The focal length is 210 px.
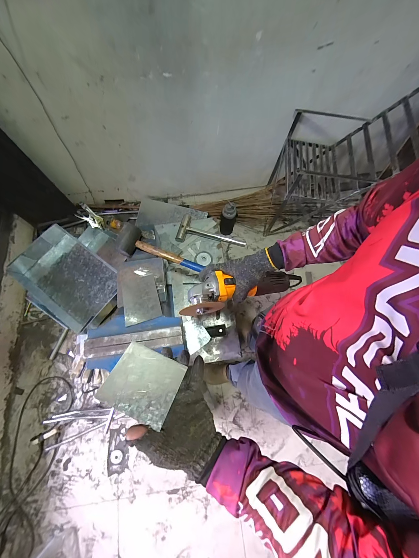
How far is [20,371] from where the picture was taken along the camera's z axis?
1.233 m

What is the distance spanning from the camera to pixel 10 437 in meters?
1.148

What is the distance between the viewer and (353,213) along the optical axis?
1.265 ft

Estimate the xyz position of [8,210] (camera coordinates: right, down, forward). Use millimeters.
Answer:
(-1259, -429, 1324)

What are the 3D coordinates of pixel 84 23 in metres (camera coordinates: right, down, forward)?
(-0.431, -0.885, 0.730)

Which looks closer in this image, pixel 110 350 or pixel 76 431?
pixel 110 350

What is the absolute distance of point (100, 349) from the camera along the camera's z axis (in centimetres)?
53.7

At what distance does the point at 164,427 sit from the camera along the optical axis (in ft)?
1.037

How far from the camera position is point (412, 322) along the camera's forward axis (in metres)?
0.187

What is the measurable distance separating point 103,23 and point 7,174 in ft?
2.777

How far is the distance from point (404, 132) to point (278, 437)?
178.8 cm

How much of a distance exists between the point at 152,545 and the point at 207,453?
1.278 m

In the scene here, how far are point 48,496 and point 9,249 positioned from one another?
1379 mm

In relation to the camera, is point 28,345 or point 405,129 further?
point 28,345

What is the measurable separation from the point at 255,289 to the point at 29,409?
4.827 feet

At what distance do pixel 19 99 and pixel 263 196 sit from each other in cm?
131.8

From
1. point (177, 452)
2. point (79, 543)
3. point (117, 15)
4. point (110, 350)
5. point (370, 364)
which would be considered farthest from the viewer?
point (79, 543)

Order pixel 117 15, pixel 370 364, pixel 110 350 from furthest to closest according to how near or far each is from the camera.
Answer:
pixel 117 15 → pixel 110 350 → pixel 370 364

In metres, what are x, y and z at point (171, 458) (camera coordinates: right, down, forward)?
(-0.052, 0.243, 0.285)

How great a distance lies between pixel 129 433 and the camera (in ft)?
0.947

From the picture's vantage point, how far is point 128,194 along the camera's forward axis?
1501 mm

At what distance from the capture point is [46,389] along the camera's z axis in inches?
47.81

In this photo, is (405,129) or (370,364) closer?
(370,364)
